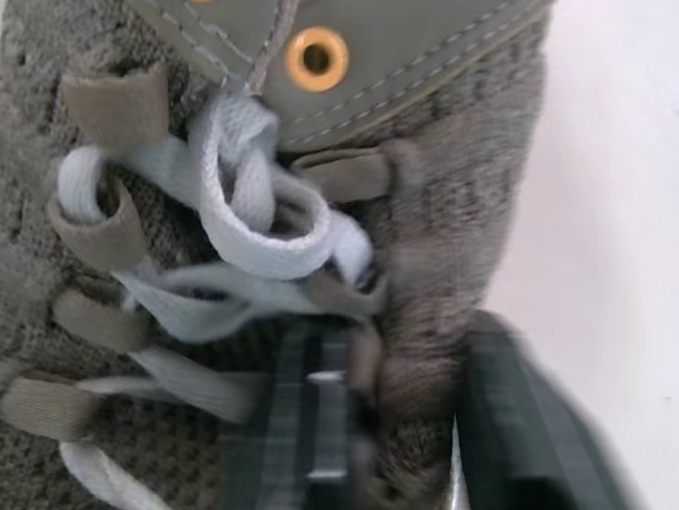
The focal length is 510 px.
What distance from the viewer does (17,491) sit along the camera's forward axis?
86 mm

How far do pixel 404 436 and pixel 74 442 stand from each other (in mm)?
55

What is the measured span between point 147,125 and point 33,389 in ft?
0.16

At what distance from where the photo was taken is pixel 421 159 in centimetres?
7.8

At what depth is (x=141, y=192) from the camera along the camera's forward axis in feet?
0.25

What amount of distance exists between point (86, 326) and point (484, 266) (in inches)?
2.53

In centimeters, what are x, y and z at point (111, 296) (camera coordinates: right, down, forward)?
(-3.7, 0.7, 8.2)

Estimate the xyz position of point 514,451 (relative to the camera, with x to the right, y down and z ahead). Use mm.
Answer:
(22, 25, 63)

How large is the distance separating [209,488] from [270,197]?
0.05 meters

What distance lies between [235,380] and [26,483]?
4.1cm

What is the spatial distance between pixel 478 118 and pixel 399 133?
13 millimetres

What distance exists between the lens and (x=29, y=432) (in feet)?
0.28

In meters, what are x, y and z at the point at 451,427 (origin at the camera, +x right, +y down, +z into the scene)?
(0.018, 0.028, 0.081)

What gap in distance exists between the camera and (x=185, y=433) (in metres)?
0.09

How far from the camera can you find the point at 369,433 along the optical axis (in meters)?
0.08

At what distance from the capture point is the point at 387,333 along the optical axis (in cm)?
8.1

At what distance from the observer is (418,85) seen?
7.7cm

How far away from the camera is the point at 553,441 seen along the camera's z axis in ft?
0.21
